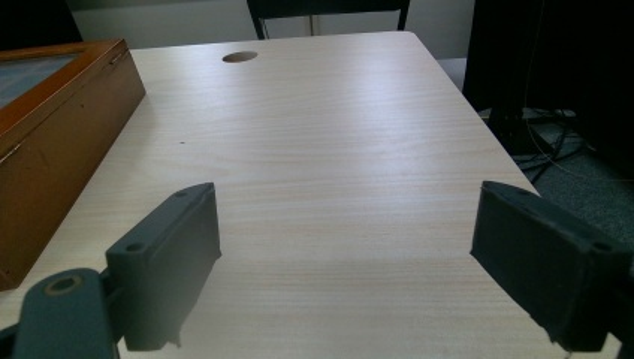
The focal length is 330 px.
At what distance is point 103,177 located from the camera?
0.236m

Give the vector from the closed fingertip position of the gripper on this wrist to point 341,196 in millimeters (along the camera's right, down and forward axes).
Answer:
(6, 4, 86)

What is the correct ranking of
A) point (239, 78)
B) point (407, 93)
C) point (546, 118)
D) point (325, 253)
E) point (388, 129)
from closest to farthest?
point (325, 253)
point (388, 129)
point (407, 93)
point (239, 78)
point (546, 118)

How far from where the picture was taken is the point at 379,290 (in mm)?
146

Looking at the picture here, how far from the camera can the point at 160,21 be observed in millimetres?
1468

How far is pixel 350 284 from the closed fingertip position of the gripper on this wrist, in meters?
0.057

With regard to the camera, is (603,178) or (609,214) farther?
(603,178)

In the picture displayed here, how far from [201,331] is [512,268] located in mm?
120

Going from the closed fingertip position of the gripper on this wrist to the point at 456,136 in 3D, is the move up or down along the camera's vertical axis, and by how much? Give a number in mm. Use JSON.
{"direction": "up", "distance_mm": 38}

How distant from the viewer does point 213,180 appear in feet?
0.727

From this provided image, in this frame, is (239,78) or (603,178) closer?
(239,78)

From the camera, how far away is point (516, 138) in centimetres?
124.7

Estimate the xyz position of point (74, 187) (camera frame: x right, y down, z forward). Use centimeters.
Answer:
(-16.3, 0.6, 21.7)

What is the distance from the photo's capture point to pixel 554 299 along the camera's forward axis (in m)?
0.069

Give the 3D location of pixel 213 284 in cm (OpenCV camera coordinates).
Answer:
(-4.9, 5.1, 15.5)

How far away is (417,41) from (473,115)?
223 mm

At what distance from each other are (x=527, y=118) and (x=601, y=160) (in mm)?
297

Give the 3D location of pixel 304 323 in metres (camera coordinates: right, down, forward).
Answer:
(-0.005, 0.061, 0.136)

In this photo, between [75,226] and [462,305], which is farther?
[75,226]

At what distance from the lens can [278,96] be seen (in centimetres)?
32.7

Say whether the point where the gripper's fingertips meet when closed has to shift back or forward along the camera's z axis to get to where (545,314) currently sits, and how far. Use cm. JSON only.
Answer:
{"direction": "back", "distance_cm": 4.0}

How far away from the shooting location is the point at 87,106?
247 millimetres

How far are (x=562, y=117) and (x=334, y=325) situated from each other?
5.048 ft

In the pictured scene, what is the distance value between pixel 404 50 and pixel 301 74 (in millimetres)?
144

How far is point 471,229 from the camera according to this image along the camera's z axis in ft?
0.559

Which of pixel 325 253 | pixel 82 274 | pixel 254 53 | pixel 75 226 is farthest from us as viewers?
pixel 254 53

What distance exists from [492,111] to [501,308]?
1.271m
